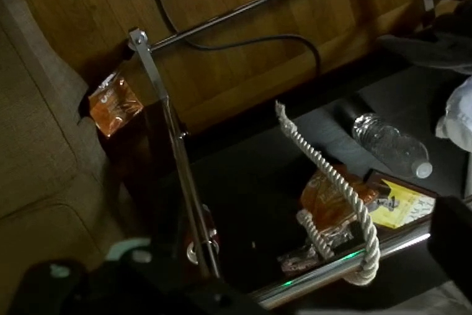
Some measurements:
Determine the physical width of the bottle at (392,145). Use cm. The estimated width of the bottle at (392,145) is 5.9 cm.
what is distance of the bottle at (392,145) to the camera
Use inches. From the lens, the bottle at (392,145) is about 29.4 in away.
